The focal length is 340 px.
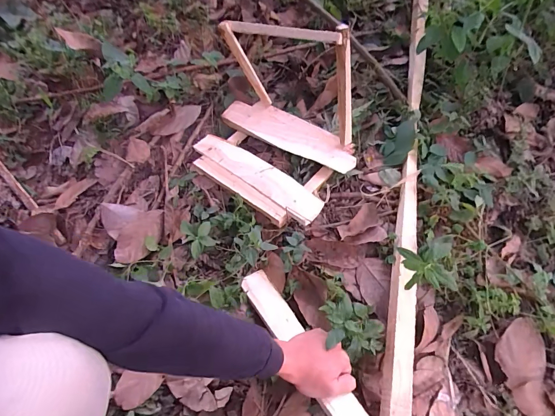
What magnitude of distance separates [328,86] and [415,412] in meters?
0.728

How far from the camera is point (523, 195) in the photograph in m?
0.684

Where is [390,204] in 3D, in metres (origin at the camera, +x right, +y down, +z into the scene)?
(0.234, -0.007, 0.697)

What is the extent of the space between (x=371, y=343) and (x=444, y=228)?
0.253m

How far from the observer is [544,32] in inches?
32.17

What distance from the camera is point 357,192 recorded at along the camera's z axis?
2.370 ft

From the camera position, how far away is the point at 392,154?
0.738 metres

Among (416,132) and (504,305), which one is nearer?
(504,305)

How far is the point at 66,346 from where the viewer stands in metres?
0.253

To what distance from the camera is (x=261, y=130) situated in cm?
80.8

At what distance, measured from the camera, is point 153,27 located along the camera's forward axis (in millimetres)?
954

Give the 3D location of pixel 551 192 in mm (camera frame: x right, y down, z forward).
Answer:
(549, -31, 677)

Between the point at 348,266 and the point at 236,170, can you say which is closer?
the point at 348,266

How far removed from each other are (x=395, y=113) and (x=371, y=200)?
236 mm

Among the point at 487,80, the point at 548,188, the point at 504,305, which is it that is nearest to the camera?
the point at 504,305

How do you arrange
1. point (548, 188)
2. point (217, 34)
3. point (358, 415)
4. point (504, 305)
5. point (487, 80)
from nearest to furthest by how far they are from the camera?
point (358, 415), point (504, 305), point (548, 188), point (487, 80), point (217, 34)

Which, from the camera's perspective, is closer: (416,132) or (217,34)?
(416,132)

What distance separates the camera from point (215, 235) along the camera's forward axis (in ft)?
2.355

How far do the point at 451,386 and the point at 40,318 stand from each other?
1.964 ft

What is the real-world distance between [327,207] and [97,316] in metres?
0.513

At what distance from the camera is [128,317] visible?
304 mm

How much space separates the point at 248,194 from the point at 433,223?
37.4cm

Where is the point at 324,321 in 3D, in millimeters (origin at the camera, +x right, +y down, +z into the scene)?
(80, 193, 576)
